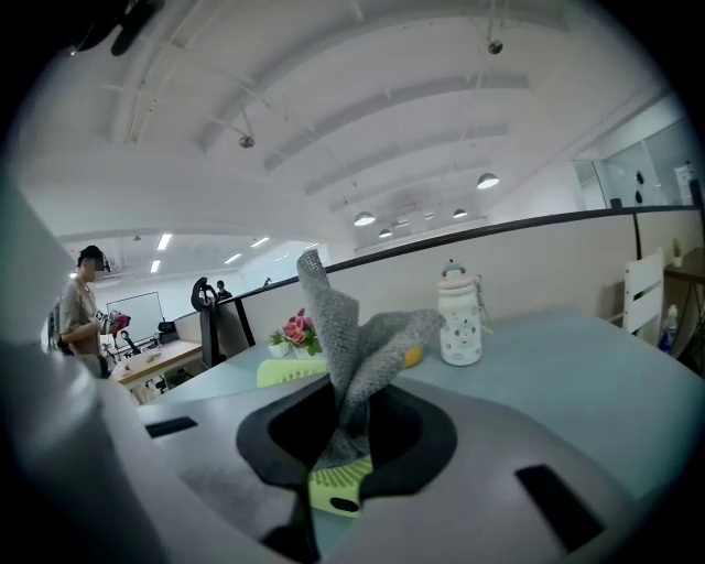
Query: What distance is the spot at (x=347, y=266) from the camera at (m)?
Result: 0.514
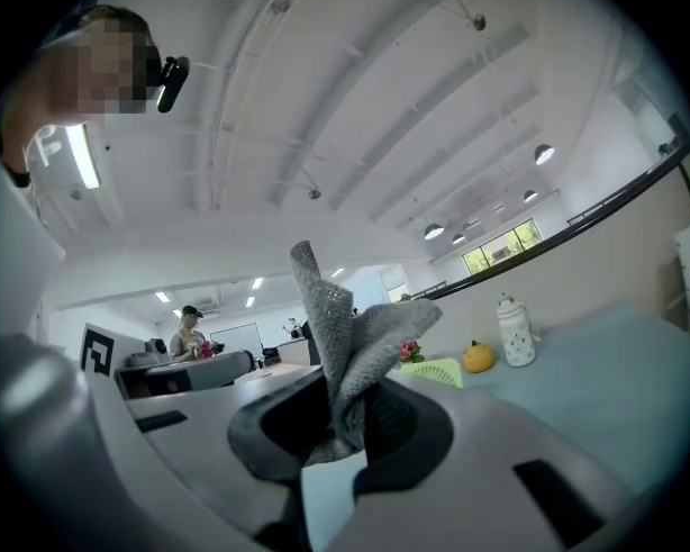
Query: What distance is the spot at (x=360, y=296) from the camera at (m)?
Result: 6.214
